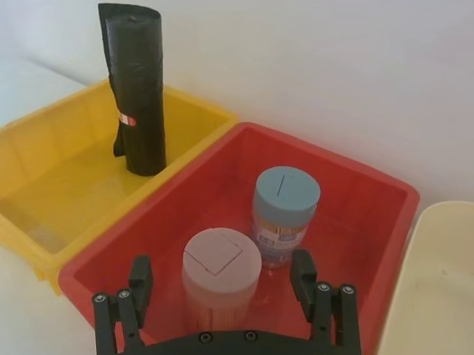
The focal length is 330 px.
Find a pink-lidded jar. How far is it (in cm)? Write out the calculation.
Position in the image: (221, 273)
Endpoints: (182, 278), (258, 278)
Size in the image = 258 - 182 = 76 px
Actual size: about 4.6 cm
Depth = focal length * actual size / size in the image = 330 * 4.6 / 76 = 20.0 cm
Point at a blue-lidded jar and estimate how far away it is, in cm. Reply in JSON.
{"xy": [284, 215], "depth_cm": 24.1}
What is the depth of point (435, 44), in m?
0.249
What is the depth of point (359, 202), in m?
0.307
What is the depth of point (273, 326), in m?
0.262
